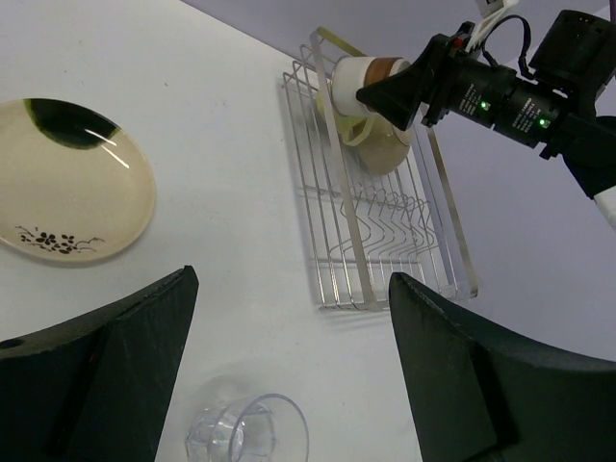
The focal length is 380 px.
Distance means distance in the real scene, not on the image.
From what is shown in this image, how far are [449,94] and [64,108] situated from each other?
38.1 centimetres

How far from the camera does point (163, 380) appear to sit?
117 millimetres

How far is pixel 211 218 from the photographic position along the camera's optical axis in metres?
0.440

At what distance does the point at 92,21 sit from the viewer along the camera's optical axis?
40.8 centimetres

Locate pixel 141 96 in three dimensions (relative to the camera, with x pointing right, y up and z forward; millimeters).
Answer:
(-187, 154, 422)

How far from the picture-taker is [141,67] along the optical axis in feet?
1.426

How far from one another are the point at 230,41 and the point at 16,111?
325 mm

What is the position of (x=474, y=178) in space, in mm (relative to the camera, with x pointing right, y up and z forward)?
(370, 122, 830)

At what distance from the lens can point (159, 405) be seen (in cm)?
11.4

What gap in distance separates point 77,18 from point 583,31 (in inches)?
19.59

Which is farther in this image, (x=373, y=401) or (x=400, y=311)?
(x=373, y=401)

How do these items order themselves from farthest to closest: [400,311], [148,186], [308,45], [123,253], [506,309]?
[506,309] → [308,45] → [148,186] → [123,253] → [400,311]

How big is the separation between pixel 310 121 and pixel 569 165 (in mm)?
387

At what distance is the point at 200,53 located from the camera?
50.6cm

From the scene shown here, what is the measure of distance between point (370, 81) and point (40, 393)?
1.490 feet

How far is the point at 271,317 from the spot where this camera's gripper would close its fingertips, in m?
0.322

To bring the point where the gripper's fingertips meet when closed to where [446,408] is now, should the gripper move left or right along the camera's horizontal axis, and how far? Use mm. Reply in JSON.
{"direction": "right", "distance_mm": 39}

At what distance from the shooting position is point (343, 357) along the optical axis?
1.712 feet

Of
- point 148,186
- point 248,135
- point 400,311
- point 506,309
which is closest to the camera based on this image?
point 400,311

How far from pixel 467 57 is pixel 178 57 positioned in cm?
34.4

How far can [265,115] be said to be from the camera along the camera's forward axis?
56.0cm

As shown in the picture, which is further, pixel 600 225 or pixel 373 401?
pixel 600 225

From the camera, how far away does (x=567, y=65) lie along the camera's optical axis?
0.342m

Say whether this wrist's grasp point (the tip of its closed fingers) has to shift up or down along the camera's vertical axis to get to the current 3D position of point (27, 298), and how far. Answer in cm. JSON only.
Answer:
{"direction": "down", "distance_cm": 3.4}

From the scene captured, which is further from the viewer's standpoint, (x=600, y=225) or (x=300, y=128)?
(x=600, y=225)

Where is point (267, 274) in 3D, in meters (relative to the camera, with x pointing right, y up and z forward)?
(-0.049, -0.052, 0.472)

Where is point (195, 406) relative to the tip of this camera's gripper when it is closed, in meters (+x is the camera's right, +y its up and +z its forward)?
(-0.101, -0.150, 0.213)
